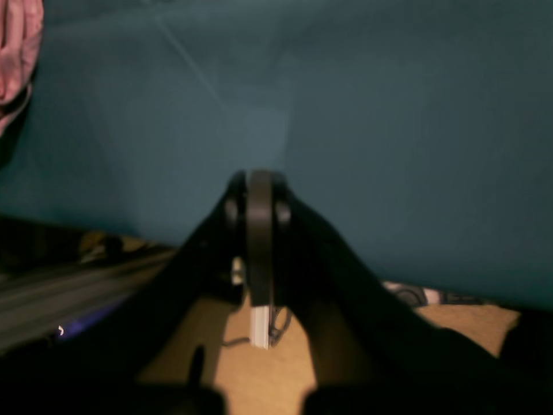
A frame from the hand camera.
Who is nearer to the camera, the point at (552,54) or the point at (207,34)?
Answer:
the point at (552,54)
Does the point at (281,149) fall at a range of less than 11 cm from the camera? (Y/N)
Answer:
N
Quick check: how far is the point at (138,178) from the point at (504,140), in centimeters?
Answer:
approx. 22.9 cm
